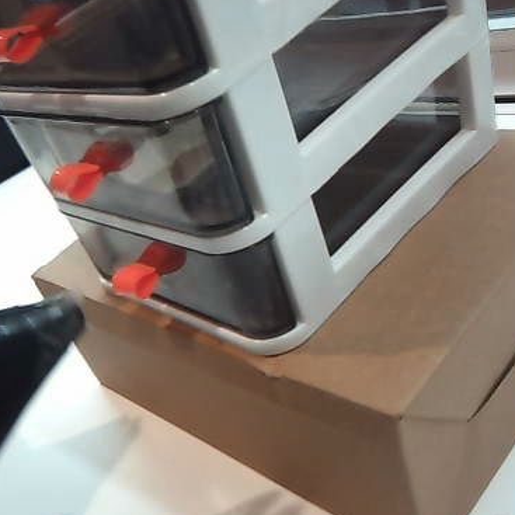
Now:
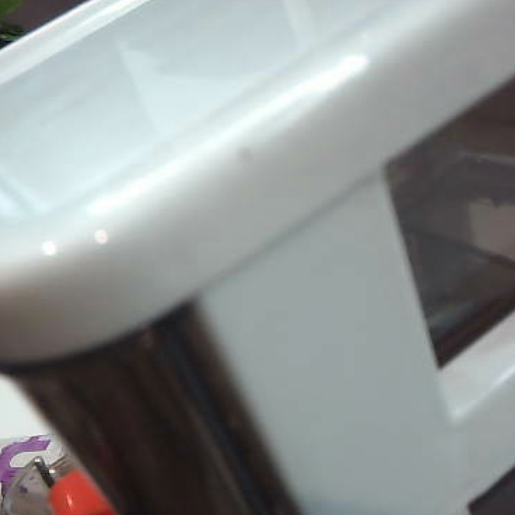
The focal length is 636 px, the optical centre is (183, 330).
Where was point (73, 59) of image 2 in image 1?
out of view
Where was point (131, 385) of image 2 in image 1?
out of view
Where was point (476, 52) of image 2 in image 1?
out of view
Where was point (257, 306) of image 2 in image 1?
out of view
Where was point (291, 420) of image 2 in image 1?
out of view
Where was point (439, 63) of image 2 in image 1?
out of view
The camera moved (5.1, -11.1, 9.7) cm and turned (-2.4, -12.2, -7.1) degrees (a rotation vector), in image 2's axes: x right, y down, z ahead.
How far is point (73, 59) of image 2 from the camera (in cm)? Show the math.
In image 1: out of view, so can't triangulate
Depth by eye ≈ 11.1 cm
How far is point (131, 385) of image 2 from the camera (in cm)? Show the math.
In image 1: out of view, so can't triangulate
Depth by eye ≈ 6.0 cm
